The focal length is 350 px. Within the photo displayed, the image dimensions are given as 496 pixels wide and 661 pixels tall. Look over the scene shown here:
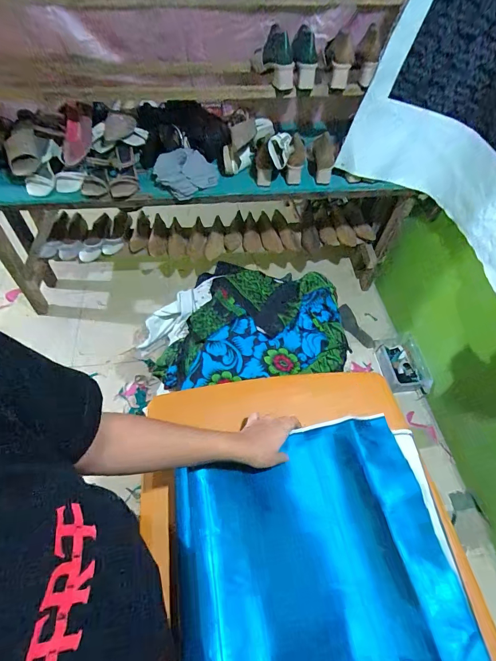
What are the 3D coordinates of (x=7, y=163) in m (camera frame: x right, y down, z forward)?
(-0.708, -0.492, 1.026)

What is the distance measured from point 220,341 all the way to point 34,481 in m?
0.54

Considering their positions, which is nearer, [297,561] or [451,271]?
[297,561]

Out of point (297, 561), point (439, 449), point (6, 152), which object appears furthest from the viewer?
point (439, 449)

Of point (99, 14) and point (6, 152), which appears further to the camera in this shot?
point (6, 152)

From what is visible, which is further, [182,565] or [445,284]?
[445,284]

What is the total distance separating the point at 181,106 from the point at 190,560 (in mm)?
1193

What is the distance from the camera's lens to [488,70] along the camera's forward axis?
92.7 cm

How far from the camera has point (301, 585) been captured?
466 millimetres

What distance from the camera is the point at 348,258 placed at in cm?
174.3

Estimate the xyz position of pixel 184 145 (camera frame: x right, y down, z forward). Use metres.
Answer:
(-0.203, -0.595, 1.117)

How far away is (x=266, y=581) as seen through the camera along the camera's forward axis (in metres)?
0.45

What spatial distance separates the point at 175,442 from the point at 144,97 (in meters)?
1.07

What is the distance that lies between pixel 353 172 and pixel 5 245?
124.4cm

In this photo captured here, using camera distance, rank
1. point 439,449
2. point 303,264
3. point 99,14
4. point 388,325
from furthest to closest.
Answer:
1. point 303,264
2. point 388,325
3. point 439,449
4. point 99,14

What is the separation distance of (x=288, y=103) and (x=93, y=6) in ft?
2.16

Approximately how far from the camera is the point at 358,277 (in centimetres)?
178.8

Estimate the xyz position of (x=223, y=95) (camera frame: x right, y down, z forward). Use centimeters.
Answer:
(-7.5, -72.0, 106.6)

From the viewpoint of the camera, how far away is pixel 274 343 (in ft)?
2.63

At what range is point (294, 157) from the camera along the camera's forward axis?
1097 millimetres

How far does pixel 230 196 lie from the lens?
3.883 ft

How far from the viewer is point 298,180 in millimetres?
1156

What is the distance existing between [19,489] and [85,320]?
1350 millimetres
